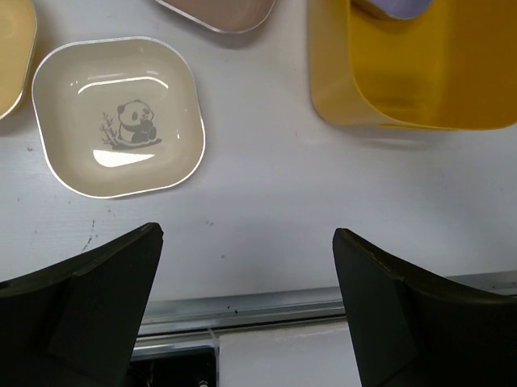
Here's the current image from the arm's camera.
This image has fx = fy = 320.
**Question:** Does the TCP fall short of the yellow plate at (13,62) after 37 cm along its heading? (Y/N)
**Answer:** N

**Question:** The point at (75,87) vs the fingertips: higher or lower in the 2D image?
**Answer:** higher

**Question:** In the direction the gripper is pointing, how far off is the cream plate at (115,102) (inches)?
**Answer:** 7.7

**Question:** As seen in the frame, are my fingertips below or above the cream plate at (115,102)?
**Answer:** below

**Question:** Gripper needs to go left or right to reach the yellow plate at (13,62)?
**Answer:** left

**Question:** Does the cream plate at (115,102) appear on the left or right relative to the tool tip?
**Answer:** left

